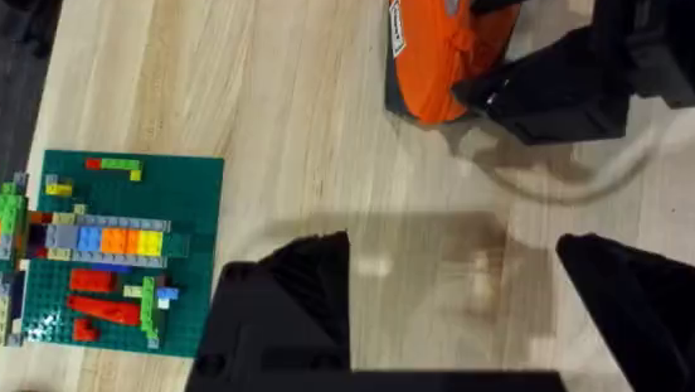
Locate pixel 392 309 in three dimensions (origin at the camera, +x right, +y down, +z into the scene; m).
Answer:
(0.034, 0.087, 0.348)

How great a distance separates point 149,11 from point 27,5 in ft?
4.088

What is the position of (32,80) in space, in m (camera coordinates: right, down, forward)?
(-0.957, -0.351, 1.409)

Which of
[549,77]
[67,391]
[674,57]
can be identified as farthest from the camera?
[67,391]

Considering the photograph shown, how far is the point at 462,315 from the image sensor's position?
1.117 feet

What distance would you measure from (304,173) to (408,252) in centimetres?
10.4

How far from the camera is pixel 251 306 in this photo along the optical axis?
13.2 centimetres

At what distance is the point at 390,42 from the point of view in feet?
1.146

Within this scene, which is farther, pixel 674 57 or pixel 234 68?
pixel 234 68

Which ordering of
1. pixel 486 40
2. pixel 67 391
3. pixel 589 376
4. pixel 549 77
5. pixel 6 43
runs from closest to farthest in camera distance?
pixel 549 77, pixel 486 40, pixel 589 376, pixel 67 391, pixel 6 43

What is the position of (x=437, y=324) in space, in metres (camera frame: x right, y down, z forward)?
(0.068, 0.097, 0.342)

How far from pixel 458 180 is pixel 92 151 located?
1.012 ft

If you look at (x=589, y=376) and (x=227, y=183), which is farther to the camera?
(x=227, y=183)

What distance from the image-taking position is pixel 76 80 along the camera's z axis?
0.406 metres

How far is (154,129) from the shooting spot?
0.391 metres

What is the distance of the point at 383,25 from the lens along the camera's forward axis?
0.377 m

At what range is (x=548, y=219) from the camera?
0.341 m

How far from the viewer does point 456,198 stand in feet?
1.155

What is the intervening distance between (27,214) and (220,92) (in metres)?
0.168

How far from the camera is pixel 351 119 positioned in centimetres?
37.1

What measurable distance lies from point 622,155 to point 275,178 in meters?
0.266

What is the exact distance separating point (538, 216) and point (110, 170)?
0.347 m

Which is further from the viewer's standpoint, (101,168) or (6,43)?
(6,43)
